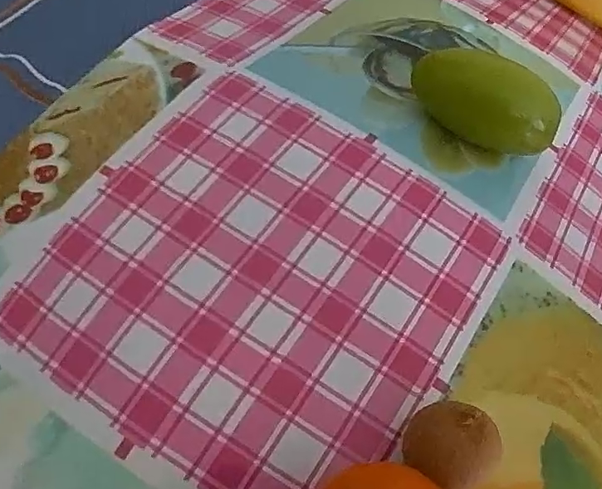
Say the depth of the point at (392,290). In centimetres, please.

15.4 cm, roughly.

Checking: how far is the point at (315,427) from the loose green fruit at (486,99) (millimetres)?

Approximately 126 mm.

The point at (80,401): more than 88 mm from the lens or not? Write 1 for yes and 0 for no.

1

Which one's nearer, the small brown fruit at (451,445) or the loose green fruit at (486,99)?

The small brown fruit is closer to the camera.

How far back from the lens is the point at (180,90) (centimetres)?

Depth: 18.5 cm.

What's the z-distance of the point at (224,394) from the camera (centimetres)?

Approximately 13.1 cm.

